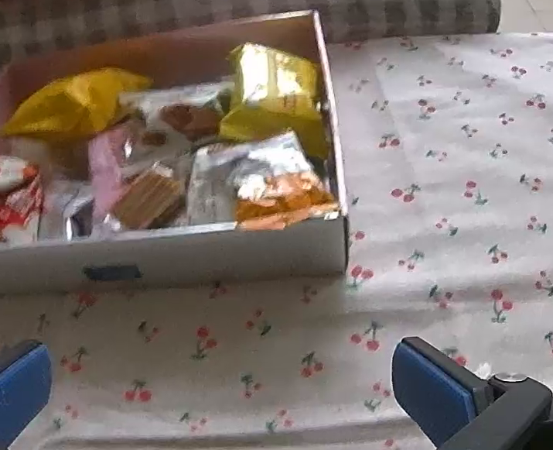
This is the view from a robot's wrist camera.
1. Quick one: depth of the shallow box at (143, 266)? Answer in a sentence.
From the lens, the shallow box at (143, 266) is about 30.0 centimeters away.
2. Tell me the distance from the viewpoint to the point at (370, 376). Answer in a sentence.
Looking through the camera, the point at (370, 376) is about 26.9 centimeters away.
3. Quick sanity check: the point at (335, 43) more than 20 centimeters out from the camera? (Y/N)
Y
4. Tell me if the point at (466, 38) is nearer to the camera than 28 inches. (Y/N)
Y
